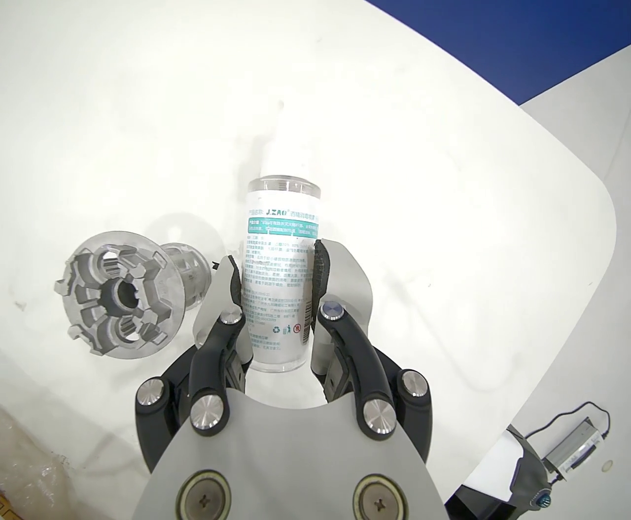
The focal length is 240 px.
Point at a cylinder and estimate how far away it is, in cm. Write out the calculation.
Position in the image: (281, 205)
Endpoints: (274, 371), (284, 176)
Size in the image = √((284 − 274)² + (371 − 176)²) = 195 px
Actual size ≈ 9.4 cm
Depth = focal length × actual size ÷ size in the image = 240 × 9.4 ÷ 195 = 11.6 cm
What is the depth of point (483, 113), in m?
0.149
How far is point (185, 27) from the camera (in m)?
0.145
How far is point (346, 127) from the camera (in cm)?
14.9
